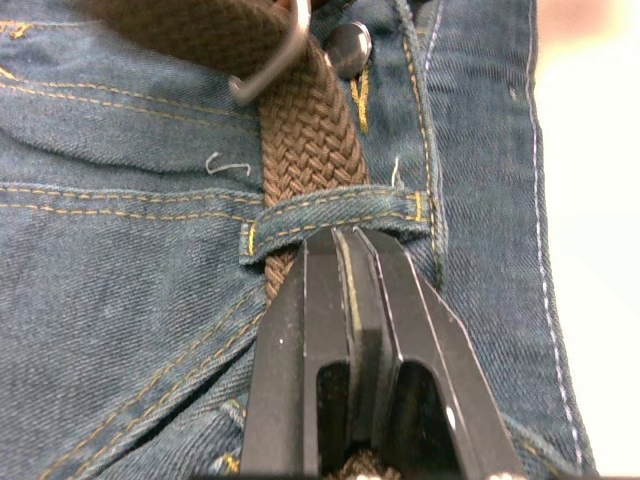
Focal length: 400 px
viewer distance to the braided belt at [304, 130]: 0.100 m
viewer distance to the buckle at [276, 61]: 0.099 m
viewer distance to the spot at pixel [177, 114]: 0.119 m
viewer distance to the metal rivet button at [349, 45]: 0.118 m
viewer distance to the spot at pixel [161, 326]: 0.090 m
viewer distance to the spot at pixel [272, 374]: 0.056 m
